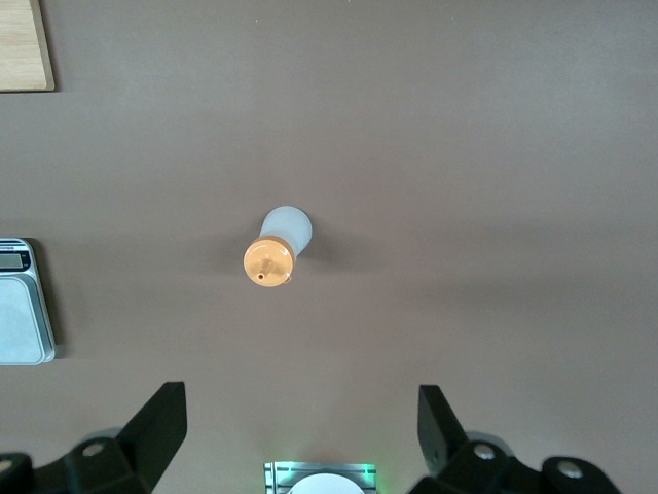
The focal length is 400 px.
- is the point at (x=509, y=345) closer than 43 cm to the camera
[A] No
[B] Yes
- [A]
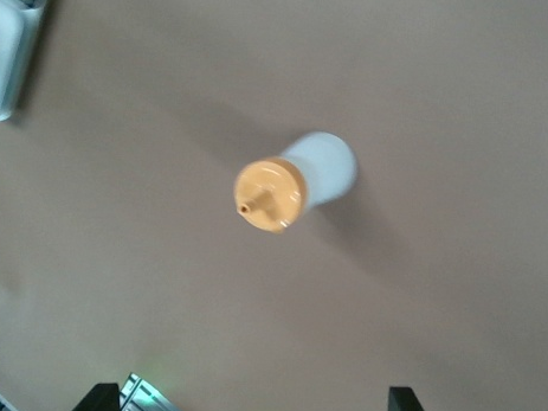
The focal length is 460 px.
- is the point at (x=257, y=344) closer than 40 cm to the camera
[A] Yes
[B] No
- [B]
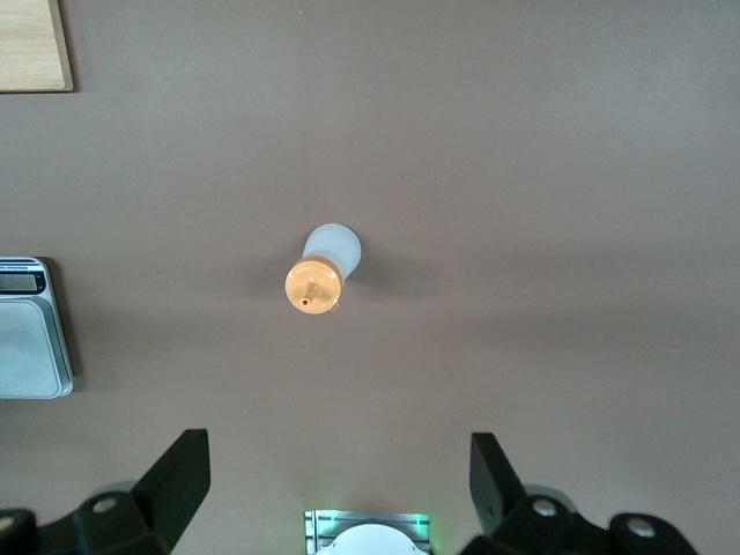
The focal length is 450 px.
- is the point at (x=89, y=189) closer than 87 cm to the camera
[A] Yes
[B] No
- [A]
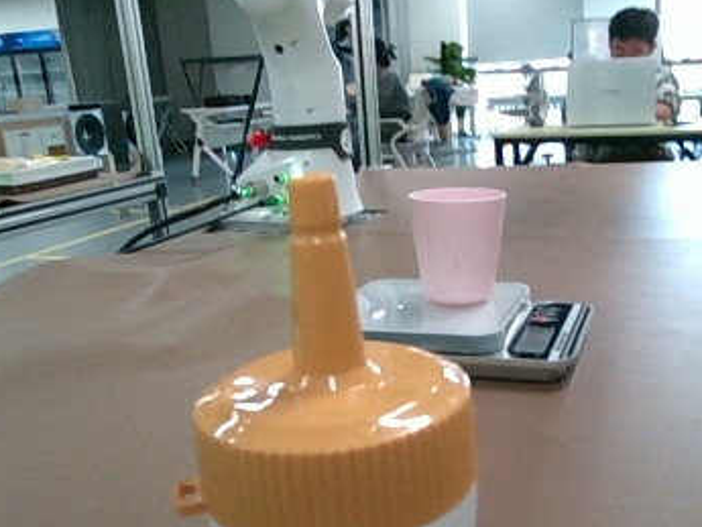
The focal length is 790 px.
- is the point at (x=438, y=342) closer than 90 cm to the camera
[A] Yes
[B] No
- [A]
